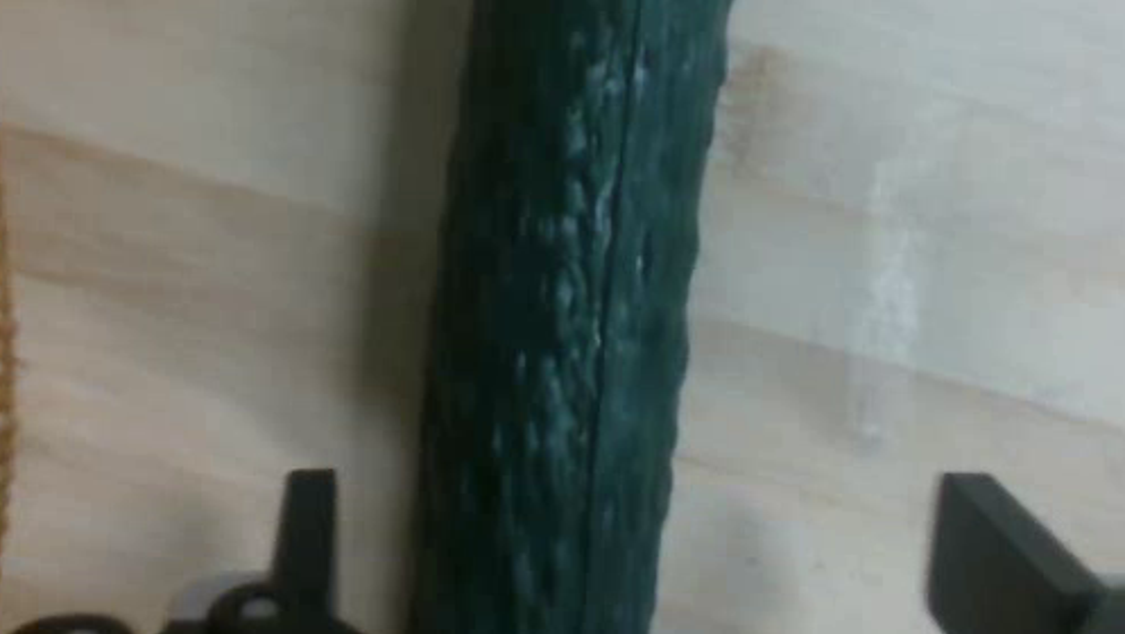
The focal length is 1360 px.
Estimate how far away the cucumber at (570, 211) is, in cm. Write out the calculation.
True size: about 3.7 cm
Opposite edges: (448, 195), (695, 229)
Apparent size = sqrt((695 - 448)^2 + (229 - 195)^2) = 249 px
Distance = focal length * true size / apparent size = 1360 * 3.7 / 249 = 20.2 cm
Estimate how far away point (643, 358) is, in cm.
19.7
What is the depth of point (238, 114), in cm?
23.2
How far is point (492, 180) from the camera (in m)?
0.20
